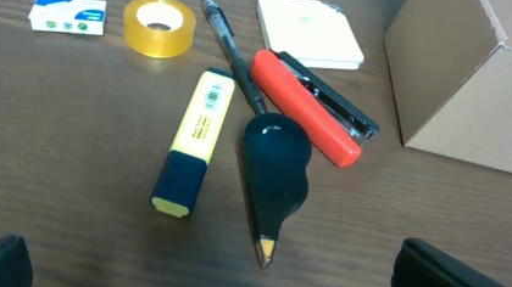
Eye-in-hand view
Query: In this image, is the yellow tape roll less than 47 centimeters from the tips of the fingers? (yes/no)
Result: Yes.
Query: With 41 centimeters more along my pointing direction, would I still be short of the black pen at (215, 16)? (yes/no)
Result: No.
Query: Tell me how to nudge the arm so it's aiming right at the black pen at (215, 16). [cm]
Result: 0.5 to the right; 0.4 up
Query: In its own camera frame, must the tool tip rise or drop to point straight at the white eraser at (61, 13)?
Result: up
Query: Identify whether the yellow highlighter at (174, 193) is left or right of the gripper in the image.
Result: left
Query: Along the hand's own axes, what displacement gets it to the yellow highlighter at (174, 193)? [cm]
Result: 1.8 to the left; 5.9 down; 10.6 forward
